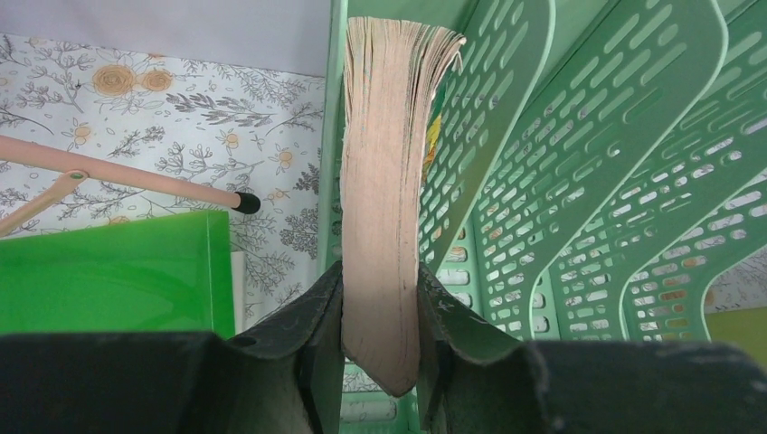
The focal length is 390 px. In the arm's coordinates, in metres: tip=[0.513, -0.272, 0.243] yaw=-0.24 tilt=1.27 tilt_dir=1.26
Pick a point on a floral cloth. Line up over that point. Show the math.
Floral cloth: at (212, 124)
Where the gripper would land: (379, 270)
Offset right in the picture ≈ -0.135 m
Offset up in the picture ≈ 0.207 m
Picture right, in the arm's axes = (cos(yaw), sin(yaw)) = (cos(-0.24), sin(-0.24)) = (0.971, -0.238)
Picture up, in the arm's axes = (-sin(yaw), cos(yaw)) = (0.238, 0.971)
Move = offset right × picture right + offset up × picture up = -0.135 × (0.971, -0.238) + 0.207 × (0.238, 0.971) = (-0.082, 0.233) m
Target = tip + move = (0.513, -0.272) + (-0.082, 0.233) = (0.431, -0.039) m
Length of the move = √((-0.082)² + 0.233²) = 0.247 m
Already lined up (within 0.02 m)? 0.247 ≥ 0.02, so no
